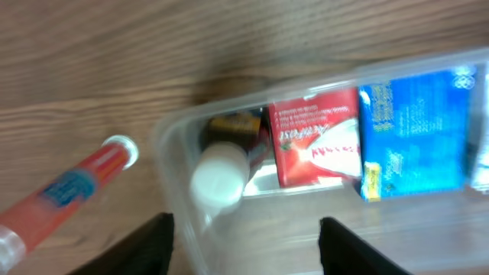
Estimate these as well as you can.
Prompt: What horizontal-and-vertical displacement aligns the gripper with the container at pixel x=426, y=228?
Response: It needs 0.199 metres to the right and 0.135 metres down.

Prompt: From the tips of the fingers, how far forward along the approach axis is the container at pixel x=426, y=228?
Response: 0.127 metres ahead.

